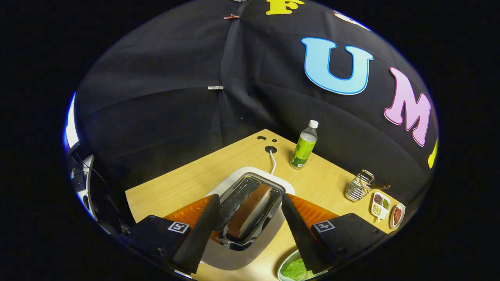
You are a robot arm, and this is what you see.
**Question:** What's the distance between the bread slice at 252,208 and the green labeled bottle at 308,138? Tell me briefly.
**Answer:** 35.5 centimeters or so.

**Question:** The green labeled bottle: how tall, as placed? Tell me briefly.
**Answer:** I'd say 20.1 centimeters.

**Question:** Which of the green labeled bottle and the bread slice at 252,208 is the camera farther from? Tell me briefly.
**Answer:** The more distant is the green labeled bottle.

